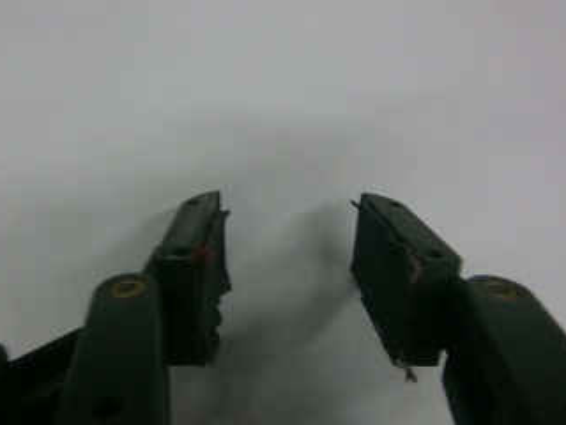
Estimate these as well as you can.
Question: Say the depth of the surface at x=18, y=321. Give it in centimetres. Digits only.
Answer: 10.4

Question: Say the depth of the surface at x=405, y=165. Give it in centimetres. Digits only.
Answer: 12.5

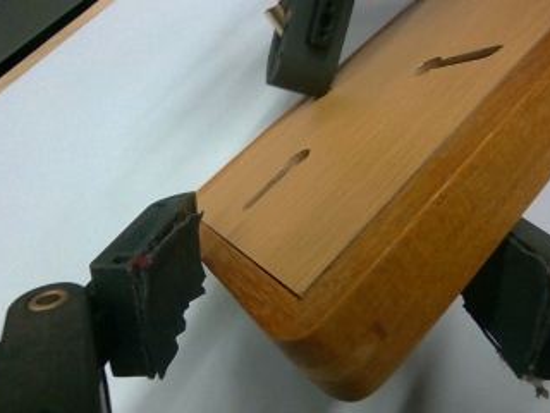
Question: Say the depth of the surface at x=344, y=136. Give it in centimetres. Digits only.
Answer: 10.8

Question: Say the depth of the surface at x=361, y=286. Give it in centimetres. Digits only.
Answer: 6.0

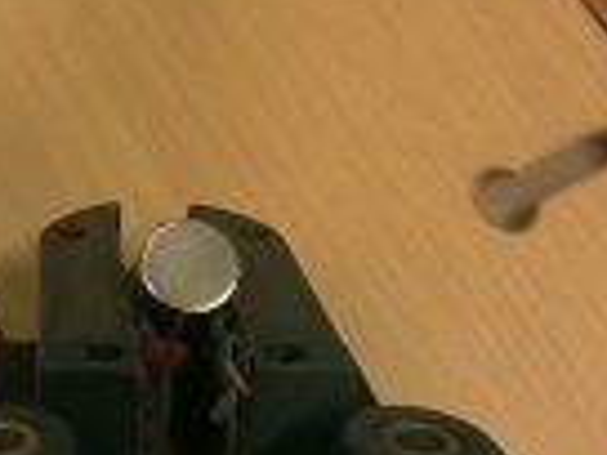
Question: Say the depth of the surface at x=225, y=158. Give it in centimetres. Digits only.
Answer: 12.4

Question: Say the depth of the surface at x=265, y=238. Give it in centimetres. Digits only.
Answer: 9.9

